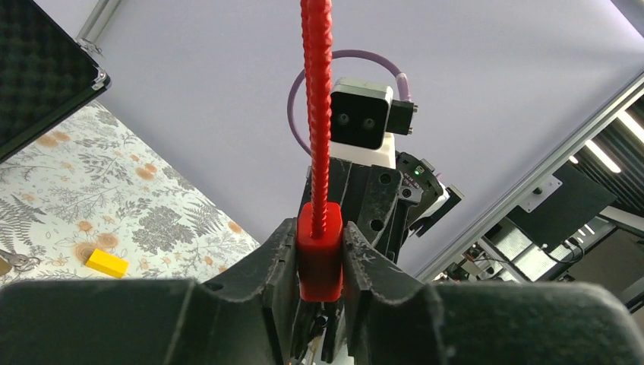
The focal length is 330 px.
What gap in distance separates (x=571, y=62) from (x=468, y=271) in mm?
619

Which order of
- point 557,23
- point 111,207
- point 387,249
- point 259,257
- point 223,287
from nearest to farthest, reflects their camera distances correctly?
point 223,287, point 259,257, point 387,249, point 111,207, point 557,23

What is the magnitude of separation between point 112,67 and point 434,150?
0.838 m

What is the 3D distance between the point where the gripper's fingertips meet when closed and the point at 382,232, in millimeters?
54

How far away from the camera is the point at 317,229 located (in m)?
0.122

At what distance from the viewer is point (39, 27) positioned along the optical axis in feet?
1.424

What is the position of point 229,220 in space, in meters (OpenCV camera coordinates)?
(-0.237, 0.088, 0.825)

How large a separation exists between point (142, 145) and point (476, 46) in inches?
32.61

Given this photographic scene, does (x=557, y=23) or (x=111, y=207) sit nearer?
(x=111, y=207)

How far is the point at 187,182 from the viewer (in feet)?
2.689

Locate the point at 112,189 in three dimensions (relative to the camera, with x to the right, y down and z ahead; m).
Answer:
(-0.395, 0.007, 0.604)

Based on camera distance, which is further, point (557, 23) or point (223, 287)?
point (557, 23)

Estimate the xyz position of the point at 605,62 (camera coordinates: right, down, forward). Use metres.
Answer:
(0.633, -0.276, 0.725)

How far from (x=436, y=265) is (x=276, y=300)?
818mm

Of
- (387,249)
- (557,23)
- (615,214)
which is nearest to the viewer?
(387,249)

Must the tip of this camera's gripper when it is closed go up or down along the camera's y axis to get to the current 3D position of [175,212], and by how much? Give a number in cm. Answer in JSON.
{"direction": "down", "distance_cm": 3.8}

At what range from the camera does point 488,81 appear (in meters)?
0.754

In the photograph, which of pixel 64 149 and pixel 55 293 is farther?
pixel 64 149

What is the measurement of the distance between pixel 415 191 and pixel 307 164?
62.0 cm

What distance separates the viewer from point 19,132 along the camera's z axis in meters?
0.404

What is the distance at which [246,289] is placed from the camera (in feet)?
0.238

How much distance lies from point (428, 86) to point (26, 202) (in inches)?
30.77

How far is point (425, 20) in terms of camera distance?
2.428 feet

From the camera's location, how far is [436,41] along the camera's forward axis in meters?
0.747

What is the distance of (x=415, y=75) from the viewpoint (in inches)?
30.15

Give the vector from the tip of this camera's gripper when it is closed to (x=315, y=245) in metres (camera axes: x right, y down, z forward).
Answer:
(-0.001, 0.003, -0.027)

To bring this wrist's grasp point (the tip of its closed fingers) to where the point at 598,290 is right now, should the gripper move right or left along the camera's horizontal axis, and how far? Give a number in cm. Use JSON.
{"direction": "right", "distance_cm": 3.1}
